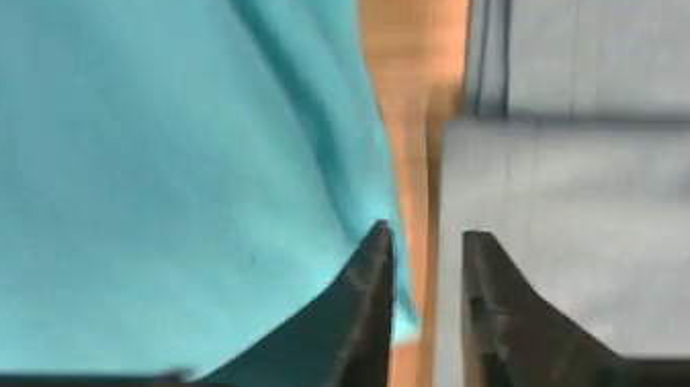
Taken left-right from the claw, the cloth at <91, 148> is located 2.4 inches left.
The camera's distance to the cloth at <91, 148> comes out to 5.7 inches.
